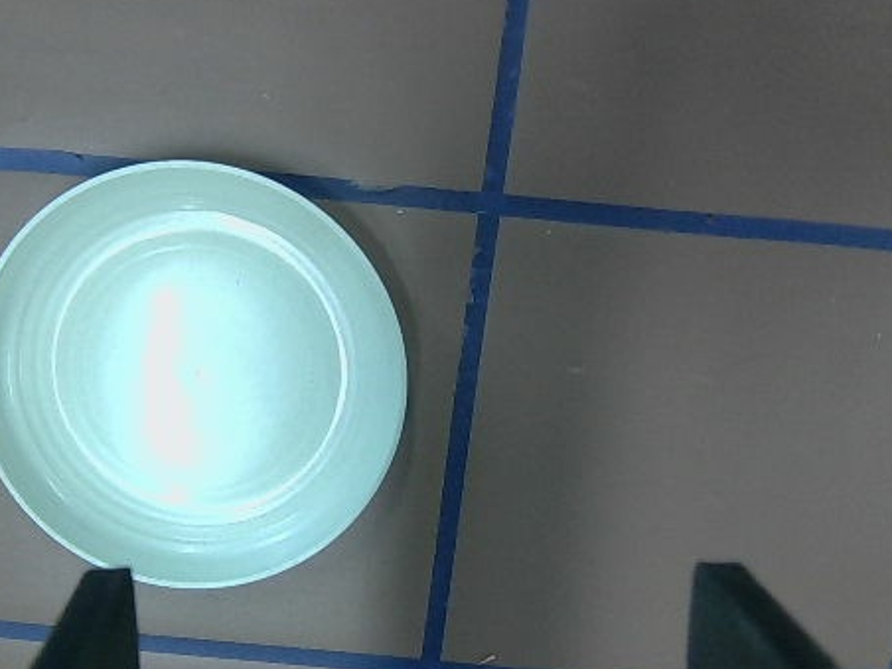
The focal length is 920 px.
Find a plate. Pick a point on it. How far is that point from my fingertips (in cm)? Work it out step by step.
Where the fingertips would meet: pixel (411, 586), depth ≈ 15.9 cm
Plate: pixel (192, 373), depth ≈ 43.3 cm
Forward = object depth - fingertip depth = 43.3 - 15.9 = 27.4 cm
Right of the fingertips ≈ -8.3 cm
Down from the fingertips ≈ -3.3 cm
Total distance = √(forward² + right² + down²) = √(27.4² + (-8.3)² + (-3.3)²) = 28.8 cm
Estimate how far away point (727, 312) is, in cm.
42.9
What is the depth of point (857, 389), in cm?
43.7
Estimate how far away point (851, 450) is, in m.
0.444
